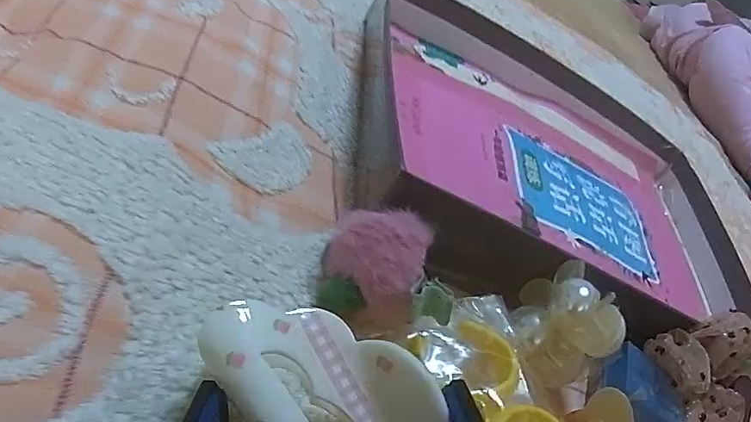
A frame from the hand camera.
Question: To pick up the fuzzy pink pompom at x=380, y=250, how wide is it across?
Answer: Best guess: 3.1cm.

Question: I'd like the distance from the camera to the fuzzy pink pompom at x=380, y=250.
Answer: Estimated at 16.0cm.

